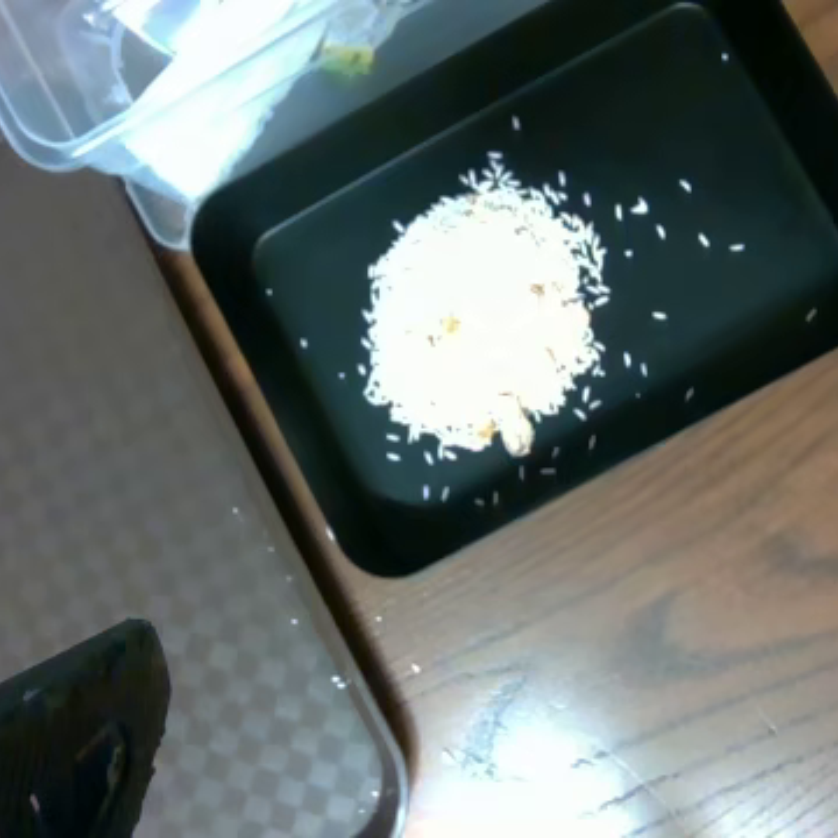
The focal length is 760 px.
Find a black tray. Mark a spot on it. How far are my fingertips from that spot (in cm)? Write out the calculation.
Where the fingertips would meet: pixel (527, 693), depth ≈ 9.5 cm
Black tray: pixel (662, 91), depth ≈ 35.1 cm
Forward = object depth − fingertip depth = 35.1 − 9.5 = 25.6 cm
Right of the fingertips ≈ 6.2 cm
Down from the fingertips ≈ -18.6 cm
Straight-line distance = √(forward² + right² + down²) = √(25.6² + 6.2² + (-18.6)²) = 32.2 cm
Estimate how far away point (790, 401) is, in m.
0.342
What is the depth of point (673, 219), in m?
0.348
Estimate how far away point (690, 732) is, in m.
0.340
